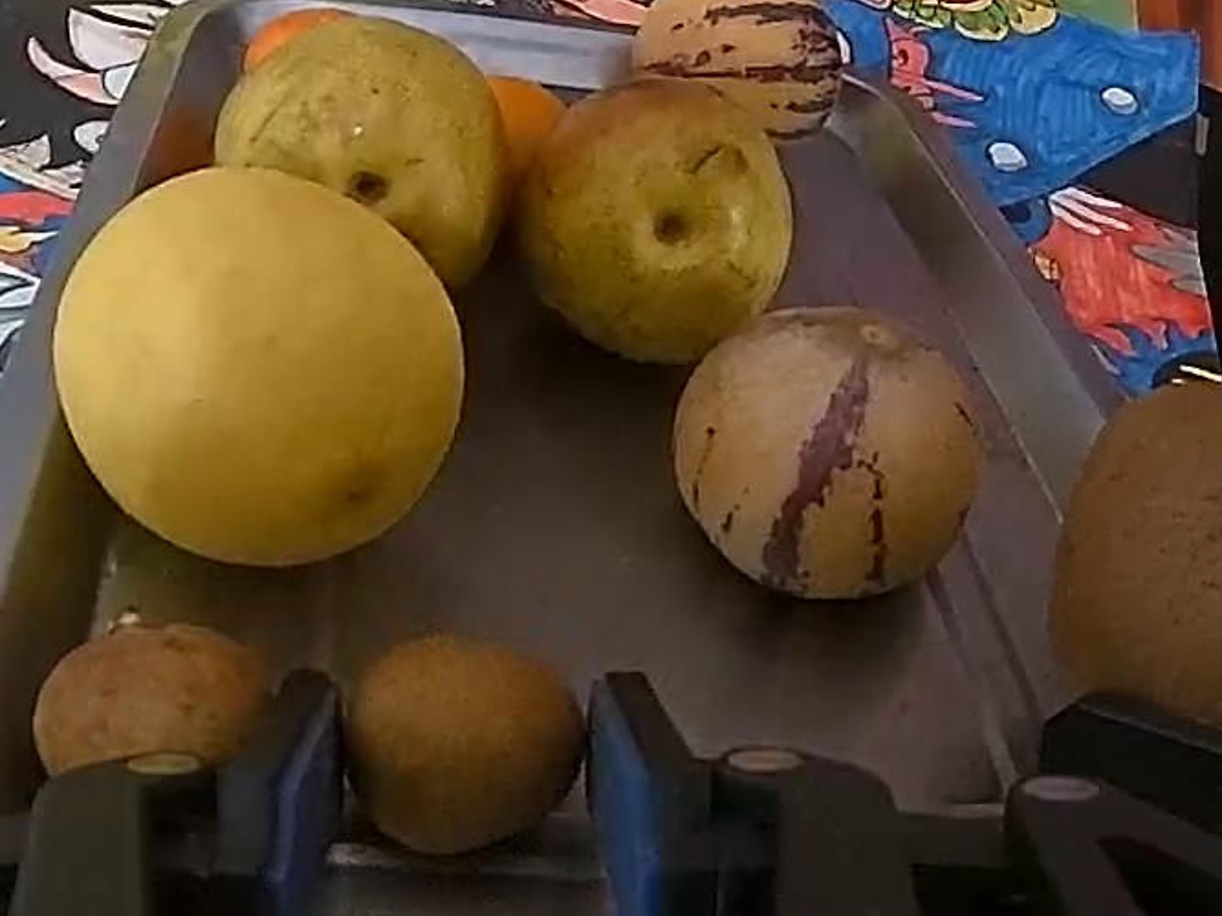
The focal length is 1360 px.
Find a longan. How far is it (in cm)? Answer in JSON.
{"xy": [460, 741], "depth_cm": 14.1}
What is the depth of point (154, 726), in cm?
13.7
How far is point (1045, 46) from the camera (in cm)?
38.5
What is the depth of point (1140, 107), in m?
0.37
